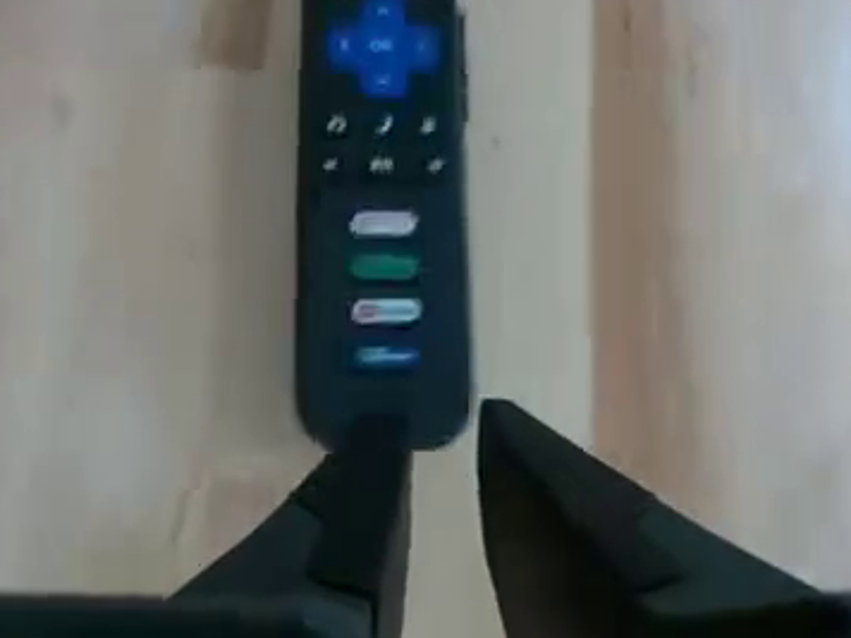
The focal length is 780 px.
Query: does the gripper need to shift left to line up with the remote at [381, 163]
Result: yes
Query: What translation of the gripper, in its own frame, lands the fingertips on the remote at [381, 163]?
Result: 12 millimetres left, 24 millimetres up and 87 millimetres forward
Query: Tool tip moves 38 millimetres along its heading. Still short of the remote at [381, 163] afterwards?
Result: yes
